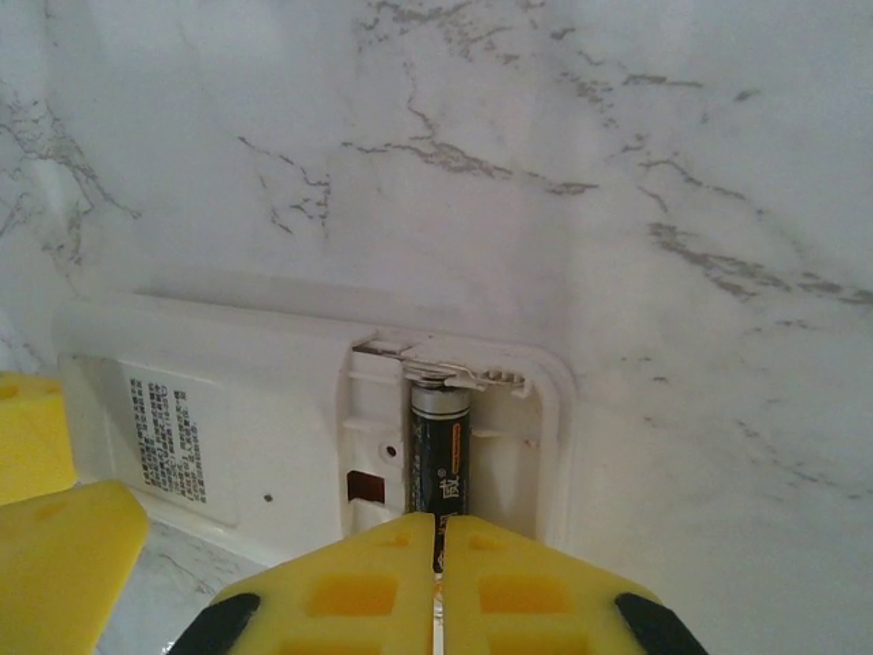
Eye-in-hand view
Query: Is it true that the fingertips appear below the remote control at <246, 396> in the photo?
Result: yes
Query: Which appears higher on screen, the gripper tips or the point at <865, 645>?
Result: the gripper tips
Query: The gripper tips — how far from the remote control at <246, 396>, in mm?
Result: approx. 44 mm
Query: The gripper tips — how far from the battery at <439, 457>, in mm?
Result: approx. 17 mm
